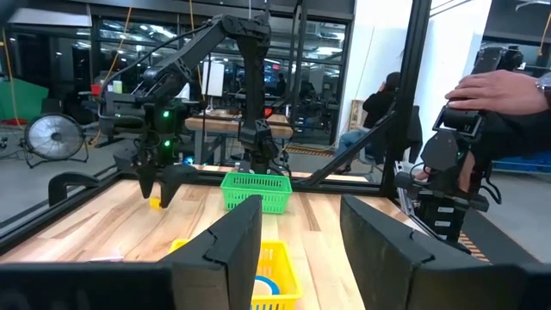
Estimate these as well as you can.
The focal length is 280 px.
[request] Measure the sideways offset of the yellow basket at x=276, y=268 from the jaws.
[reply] 12 mm left
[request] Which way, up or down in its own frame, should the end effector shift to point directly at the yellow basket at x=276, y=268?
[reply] Down
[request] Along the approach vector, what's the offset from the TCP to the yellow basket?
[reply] About 214 mm
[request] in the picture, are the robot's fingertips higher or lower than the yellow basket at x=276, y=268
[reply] Higher
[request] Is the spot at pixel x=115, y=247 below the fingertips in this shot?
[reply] Yes
